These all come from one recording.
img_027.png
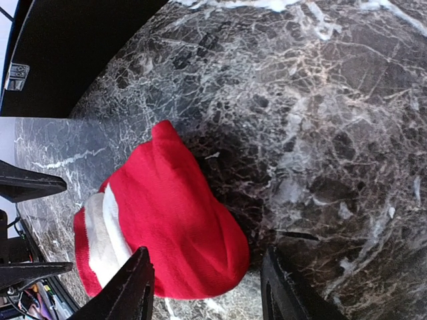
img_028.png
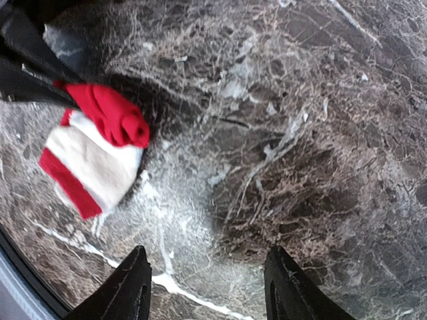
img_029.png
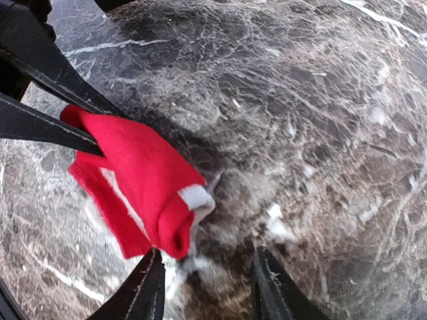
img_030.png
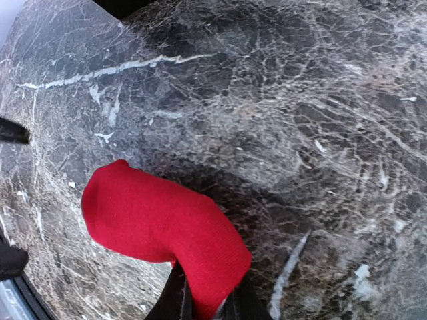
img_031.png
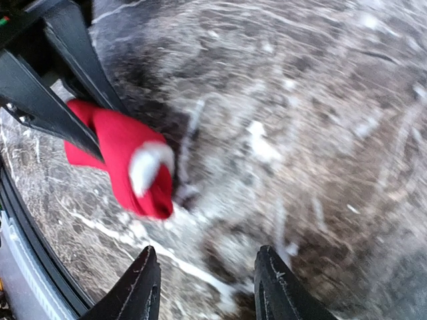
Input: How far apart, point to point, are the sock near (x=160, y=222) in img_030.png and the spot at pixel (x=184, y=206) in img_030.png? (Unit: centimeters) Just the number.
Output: 1.0
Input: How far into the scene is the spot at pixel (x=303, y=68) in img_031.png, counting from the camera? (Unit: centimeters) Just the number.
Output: 8.9
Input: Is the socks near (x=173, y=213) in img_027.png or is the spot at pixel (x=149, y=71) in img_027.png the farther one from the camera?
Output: spot at pixel (x=149, y=71) in img_027.png
